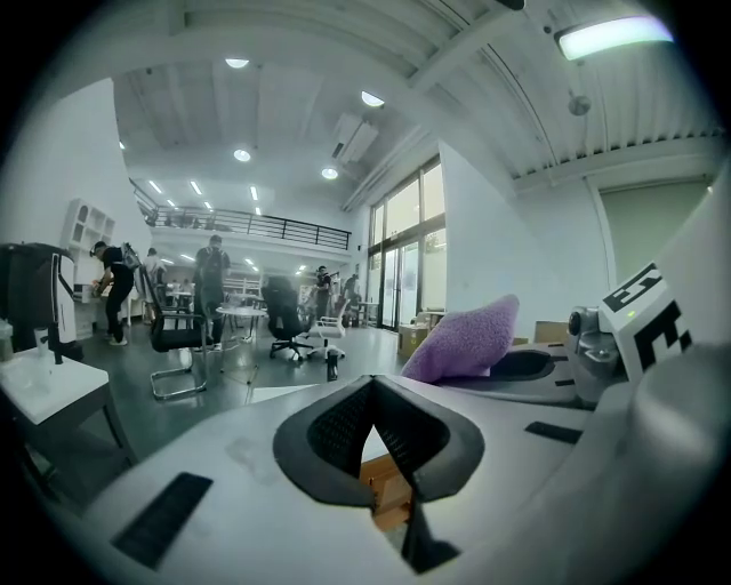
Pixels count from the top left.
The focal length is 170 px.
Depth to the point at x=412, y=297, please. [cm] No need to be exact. 393 centimeters
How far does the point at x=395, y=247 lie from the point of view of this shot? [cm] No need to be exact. 451 centimeters
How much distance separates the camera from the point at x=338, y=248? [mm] 5713 millimeters
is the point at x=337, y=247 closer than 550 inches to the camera yes
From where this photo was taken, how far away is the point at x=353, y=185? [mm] 5038 millimeters
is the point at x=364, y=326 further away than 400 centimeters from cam yes
